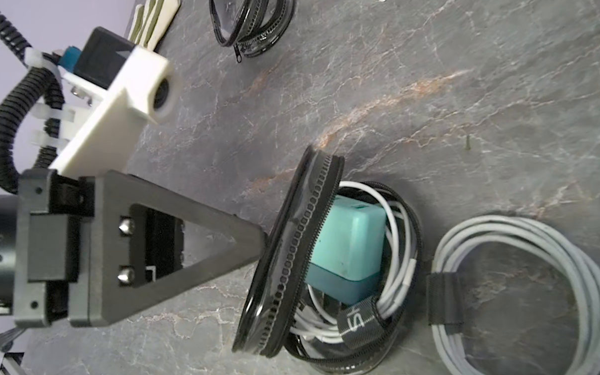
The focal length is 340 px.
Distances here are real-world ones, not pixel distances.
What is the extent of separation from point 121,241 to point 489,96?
19.3 cm

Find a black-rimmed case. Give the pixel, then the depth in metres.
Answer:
(320,343), 0.181 metres

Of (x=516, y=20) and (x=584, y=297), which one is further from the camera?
(x=516, y=20)

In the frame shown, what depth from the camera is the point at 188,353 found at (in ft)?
0.867

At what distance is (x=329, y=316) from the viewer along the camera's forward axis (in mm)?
179

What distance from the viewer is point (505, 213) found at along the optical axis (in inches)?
6.25

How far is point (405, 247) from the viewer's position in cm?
15.8

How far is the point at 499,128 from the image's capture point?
0.175 metres

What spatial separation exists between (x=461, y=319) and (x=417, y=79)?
139mm

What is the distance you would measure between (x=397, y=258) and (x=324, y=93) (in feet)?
0.485

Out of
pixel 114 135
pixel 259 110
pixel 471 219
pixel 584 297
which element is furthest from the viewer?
pixel 259 110

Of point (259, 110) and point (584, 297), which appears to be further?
point (259, 110)

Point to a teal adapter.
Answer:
(346, 250)

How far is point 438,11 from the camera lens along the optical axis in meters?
0.223

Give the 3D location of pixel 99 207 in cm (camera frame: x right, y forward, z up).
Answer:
(-8.1, 13.6, -0.8)

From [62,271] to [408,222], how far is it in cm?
15.0

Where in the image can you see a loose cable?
(524, 312)

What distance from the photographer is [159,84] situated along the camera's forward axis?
0.186 meters

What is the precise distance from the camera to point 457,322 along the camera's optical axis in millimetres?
140

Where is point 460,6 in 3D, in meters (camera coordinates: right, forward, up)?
(0.098, 0.214, 0.102)
